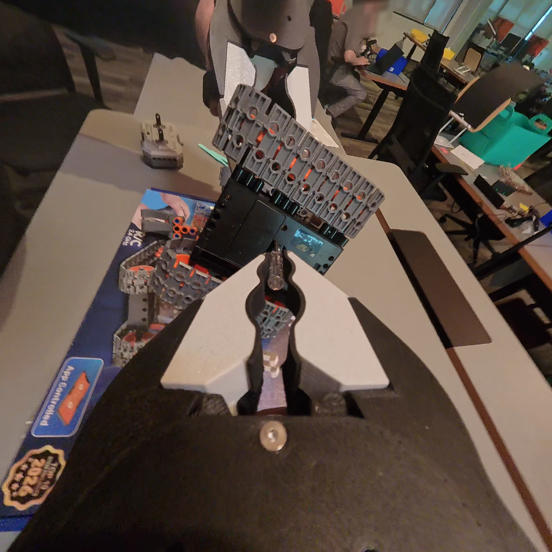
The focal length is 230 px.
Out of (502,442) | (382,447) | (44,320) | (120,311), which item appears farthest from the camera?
(502,442)

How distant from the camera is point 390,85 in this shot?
2508mm

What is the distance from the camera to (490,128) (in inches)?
65.64

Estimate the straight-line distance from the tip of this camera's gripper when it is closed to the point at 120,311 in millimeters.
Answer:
166

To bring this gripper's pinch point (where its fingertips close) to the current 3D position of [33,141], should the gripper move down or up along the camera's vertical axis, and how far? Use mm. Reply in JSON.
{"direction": "up", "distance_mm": 528}

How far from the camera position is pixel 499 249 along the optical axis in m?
2.408

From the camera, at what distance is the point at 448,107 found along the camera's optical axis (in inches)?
46.82

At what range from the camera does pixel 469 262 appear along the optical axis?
2.211m

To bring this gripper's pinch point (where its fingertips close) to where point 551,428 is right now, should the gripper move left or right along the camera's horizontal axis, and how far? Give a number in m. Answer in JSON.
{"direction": "right", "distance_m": 0.402}

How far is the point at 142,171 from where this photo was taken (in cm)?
40.2

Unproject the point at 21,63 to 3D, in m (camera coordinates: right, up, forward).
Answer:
(-1.080, 0.902, 0.983)

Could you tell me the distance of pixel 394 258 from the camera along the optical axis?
0.454 metres

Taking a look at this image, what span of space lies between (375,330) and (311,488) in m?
0.051

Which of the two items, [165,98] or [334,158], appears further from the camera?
[165,98]

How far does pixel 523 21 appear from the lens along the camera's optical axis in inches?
166.62

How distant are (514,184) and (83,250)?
2441 mm

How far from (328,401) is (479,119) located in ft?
7.682

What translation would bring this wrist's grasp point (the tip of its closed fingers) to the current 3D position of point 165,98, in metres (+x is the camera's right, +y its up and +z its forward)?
(-0.383, 0.601, 0.652)

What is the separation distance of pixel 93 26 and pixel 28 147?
1.042 meters

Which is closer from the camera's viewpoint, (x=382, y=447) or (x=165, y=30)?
(x=382, y=447)

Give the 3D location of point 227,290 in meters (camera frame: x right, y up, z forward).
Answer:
(-0.021, -0.006, 0.098)

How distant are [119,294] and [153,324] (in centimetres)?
4.6

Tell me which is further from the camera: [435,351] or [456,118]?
[456,118]

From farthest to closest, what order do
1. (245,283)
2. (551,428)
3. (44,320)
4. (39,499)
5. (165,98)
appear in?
(165,98) > (551,428) > (44,320) > (39,499) > (245,283)

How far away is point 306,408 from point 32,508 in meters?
0.188

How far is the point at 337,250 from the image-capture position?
18.1 cm

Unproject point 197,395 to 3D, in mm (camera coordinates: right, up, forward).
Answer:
(-21, -31, 61)
